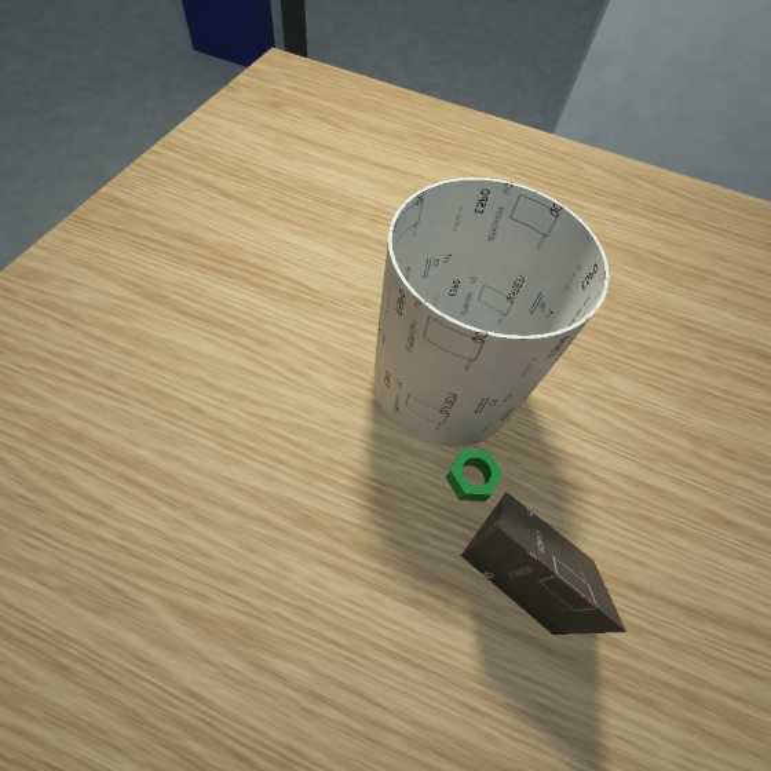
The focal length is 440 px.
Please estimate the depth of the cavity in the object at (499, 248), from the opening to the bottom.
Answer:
0.138 m
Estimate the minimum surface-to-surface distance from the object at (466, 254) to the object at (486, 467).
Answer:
0.008 m
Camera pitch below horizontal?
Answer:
59 deg
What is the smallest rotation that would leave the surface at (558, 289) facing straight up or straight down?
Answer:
90 deg
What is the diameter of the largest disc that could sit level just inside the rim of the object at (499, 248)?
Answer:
0.118 m
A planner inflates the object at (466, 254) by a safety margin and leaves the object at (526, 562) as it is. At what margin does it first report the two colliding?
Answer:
0.041 m
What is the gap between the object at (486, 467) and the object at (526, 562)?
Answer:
0.008 m
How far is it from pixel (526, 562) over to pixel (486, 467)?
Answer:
0.092 m
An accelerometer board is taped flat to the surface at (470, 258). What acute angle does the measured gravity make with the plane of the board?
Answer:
1 deg
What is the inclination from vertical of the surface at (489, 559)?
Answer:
0 deg
